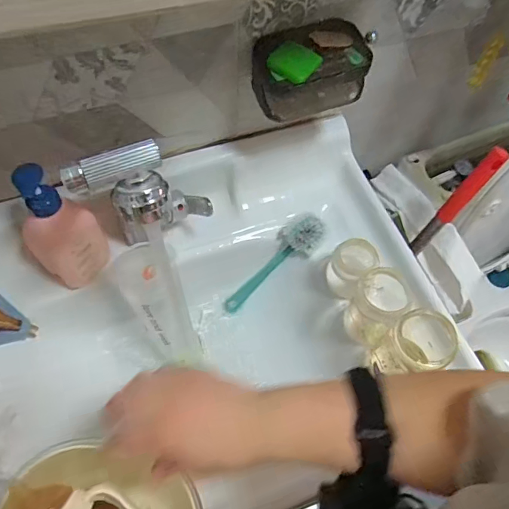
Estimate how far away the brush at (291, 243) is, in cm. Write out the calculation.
Opposite edges: (223, 307), (321, 219)
Actual span across the line of sight ~ 20.4 cm
Span in pixels = sqrt((321 - 223)**2 + (307 - 219)**2) = 132 px
Focal length ~ 450 px
Depth = focal length * actual span / span in pixels = 450 * 20.4 / 132 = 69.5 cm
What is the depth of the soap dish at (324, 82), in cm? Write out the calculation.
Opposite edges: (251, 85), (372, 54)
Actual span across the line of sight ~ 15.2 cm
Span in pixels = sqrt((372 - 251)**2 + (85 - 54)**2) = 125 px
Depth = focal length * actual span / span in pixels = 450 * 15.2 / 125 = 54.7 cm
